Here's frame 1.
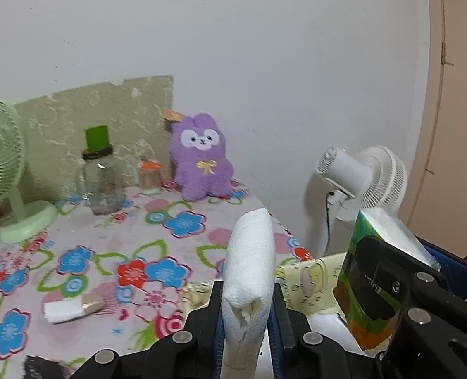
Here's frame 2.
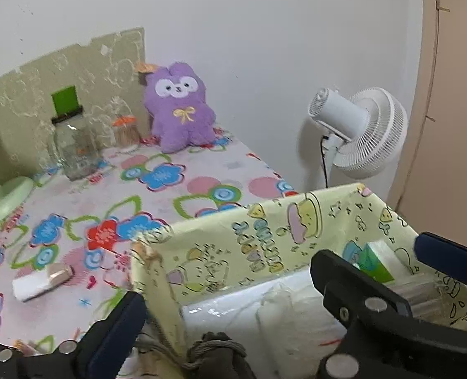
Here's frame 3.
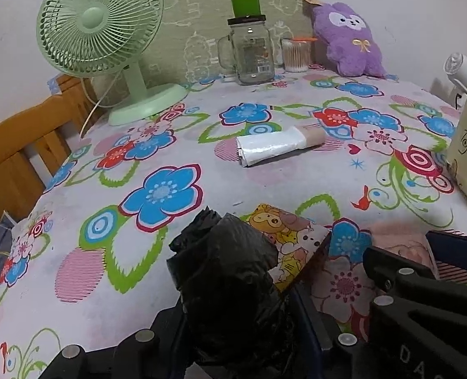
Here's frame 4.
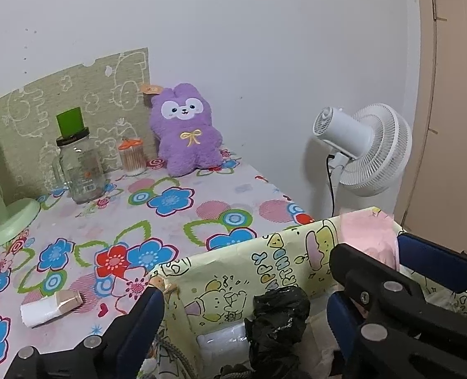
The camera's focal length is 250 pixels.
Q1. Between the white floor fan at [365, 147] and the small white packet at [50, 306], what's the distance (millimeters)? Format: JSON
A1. {"value_mm": 753}

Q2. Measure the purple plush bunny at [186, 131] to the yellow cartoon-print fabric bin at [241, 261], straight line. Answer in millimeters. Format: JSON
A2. {"value_mm": 389}

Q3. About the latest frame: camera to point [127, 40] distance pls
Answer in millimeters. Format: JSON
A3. {"value_mm": 481}

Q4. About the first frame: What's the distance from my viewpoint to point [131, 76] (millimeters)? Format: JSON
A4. {"value_mm": 555}

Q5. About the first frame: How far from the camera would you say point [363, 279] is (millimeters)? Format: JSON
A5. {"value_mm": 139}

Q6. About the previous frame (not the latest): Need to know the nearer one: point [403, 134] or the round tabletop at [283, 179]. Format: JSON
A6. {"value": "round tabletop at [283, 179]"}

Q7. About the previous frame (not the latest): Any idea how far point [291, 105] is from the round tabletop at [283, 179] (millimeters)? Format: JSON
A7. {"value_mm": 184}

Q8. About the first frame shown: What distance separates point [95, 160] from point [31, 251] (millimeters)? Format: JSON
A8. {"value_mm": 232}

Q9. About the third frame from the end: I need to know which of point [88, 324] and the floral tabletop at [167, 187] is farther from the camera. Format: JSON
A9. {"value": "floral tabletop at [167, 187]"}

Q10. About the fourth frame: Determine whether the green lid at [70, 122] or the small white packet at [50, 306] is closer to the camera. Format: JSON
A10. {"value": "small white packet"}

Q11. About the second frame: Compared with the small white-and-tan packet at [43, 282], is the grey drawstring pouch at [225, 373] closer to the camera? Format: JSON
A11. {"value": true}

